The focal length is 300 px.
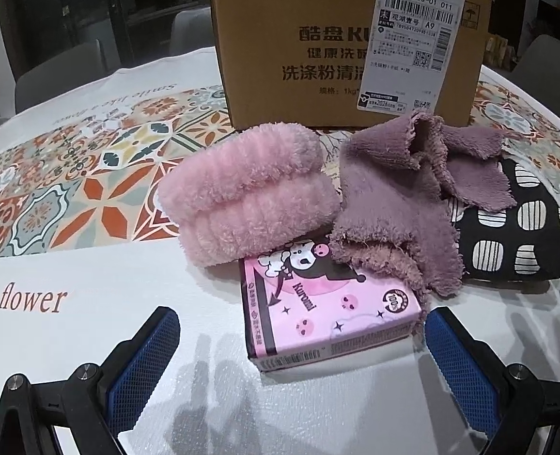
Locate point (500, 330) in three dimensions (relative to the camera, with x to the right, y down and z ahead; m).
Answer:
(0.114, 0.055, 0.118)

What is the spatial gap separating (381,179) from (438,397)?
117 mm

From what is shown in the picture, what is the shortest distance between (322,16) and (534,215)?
0.195 metres

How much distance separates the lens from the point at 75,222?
208 millimetres

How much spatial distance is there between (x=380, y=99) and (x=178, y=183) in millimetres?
190

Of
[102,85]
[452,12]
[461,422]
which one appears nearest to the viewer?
[461,422]

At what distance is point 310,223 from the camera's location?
128 millimetres

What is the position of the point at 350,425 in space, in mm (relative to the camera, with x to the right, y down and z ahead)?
(28, 83, 103)

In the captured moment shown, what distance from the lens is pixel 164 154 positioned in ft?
0.854

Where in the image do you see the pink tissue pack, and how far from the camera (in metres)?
(330, 307), 0.112 metres

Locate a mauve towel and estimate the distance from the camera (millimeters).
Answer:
(403, 205), 140 millimeters

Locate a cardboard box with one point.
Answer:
[345, 50]

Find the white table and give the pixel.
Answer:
(39, 355)

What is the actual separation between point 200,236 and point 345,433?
0.107 m

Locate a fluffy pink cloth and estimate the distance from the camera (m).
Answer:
(253,200), 0.122 m

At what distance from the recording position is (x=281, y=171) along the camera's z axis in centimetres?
12.3

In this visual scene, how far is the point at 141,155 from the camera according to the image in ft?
0.876

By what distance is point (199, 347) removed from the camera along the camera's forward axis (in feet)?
0.440

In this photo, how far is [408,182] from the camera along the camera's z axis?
151mm

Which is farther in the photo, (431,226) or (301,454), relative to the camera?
(431,226)

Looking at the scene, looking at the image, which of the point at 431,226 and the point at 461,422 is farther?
the point at 431,226

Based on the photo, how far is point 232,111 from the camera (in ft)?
0.829
